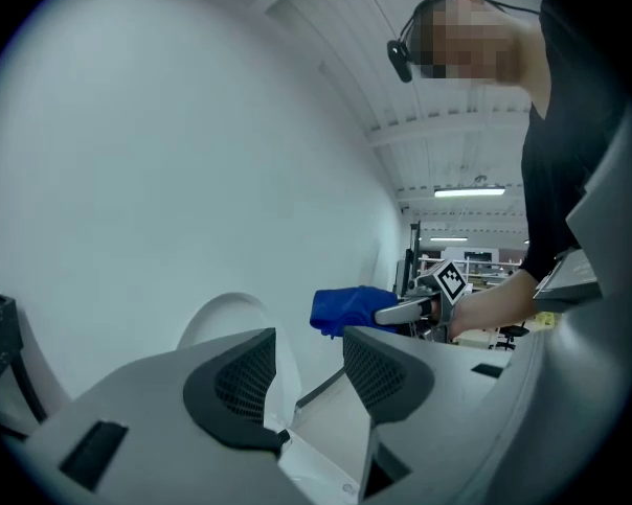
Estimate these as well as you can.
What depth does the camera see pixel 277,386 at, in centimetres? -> about 49 cm
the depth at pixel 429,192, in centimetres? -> about 285 cm
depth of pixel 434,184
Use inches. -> about 104 in
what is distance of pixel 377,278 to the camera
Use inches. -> about 78 in
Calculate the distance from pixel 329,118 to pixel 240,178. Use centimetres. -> about 104 cm
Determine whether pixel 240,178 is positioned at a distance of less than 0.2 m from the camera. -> no
